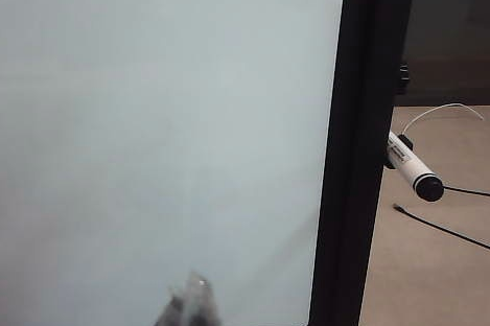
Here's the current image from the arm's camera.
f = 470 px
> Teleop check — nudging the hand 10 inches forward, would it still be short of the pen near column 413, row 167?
no
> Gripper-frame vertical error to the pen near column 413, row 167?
The gripper should go 3.6 inches down.
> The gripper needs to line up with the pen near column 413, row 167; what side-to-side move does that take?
It's 4.5 inches to the right.
